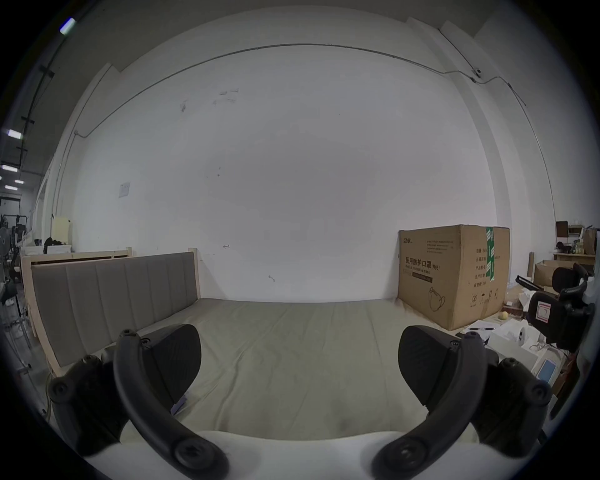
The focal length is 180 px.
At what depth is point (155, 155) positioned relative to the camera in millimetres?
1227

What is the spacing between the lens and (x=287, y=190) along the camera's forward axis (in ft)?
3.937

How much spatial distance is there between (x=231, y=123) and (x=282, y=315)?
1.516m

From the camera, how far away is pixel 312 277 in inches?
47.00

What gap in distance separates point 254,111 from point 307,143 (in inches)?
22.90

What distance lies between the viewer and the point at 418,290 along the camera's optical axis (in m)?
0.895

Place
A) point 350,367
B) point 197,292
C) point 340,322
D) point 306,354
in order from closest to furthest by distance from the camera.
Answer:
point 350,367
point 306,354
point 340,322
point 197,292

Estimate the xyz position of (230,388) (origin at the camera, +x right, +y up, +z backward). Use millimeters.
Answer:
(-199, -421, -362)

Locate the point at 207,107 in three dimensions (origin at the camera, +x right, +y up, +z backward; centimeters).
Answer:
(-88.0, 126.7, -121.8)

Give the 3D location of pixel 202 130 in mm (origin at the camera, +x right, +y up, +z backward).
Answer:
(-864, 973, -1218)

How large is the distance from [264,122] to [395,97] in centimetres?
128.0

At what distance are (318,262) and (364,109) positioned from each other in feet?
4.410

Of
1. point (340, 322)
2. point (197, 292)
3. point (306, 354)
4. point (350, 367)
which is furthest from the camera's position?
point (197, 292)

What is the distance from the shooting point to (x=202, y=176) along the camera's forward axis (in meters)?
1.216

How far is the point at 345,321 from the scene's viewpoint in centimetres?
83.6

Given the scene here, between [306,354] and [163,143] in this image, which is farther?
[163,143]

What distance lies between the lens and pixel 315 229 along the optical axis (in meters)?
1.196

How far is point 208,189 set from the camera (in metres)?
1.215

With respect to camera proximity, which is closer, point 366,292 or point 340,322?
point 340,322

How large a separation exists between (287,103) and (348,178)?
2.741 ft

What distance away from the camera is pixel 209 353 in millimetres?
520

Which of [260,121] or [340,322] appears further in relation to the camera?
[260,121]

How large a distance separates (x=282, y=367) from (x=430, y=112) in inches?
90.93
